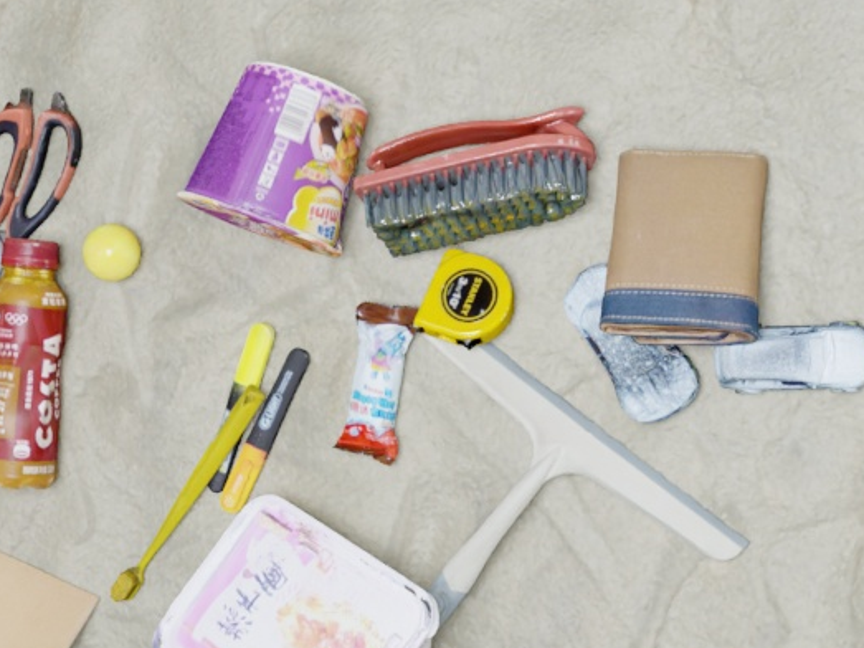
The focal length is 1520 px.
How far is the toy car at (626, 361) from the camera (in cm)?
92.4
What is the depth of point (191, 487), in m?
1.04
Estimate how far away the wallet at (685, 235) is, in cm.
89.2
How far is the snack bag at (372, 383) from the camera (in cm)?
99.0
